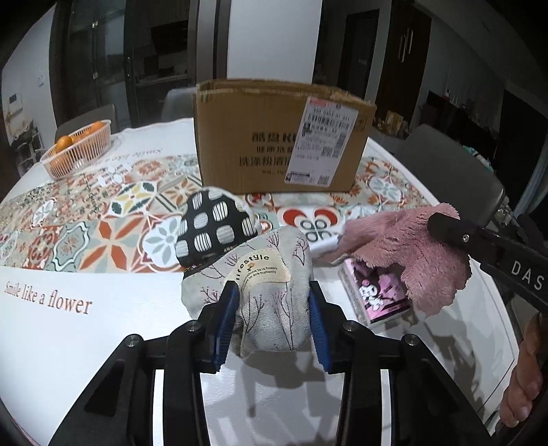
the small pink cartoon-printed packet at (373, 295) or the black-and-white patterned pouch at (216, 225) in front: The small pink cartoon-printed packet
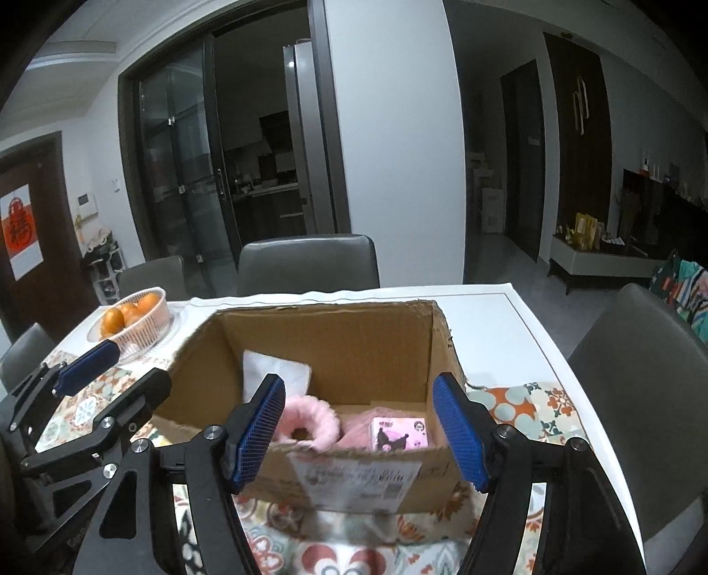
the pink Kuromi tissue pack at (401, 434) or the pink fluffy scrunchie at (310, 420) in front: The pink Kuromi tissue pack
